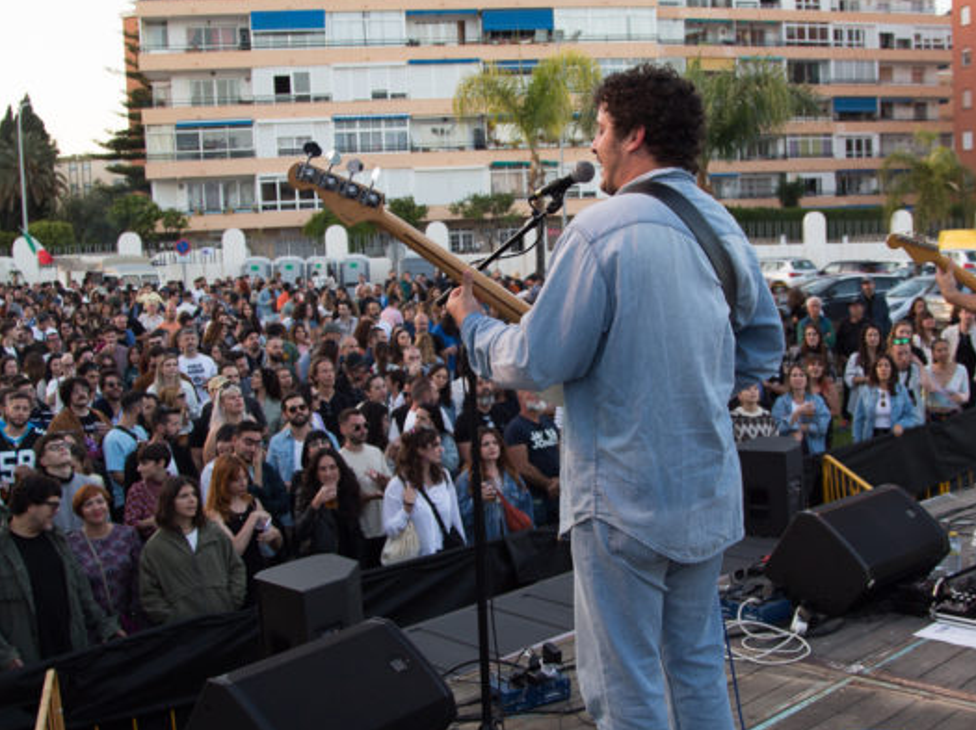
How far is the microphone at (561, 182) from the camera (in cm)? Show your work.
Opposite edges: (530, 206), (591, 161)
Actual size across the line of sight ≈ 23.8 cm
Apparent size = sqrt((591 - 530)^2 + (206 - 161)^2) = 76 px
Focal length ≈ 1110 px
Depth = focal length * actual size / apparent size = 1110 * 23.8 / 76 = 347.6 cm
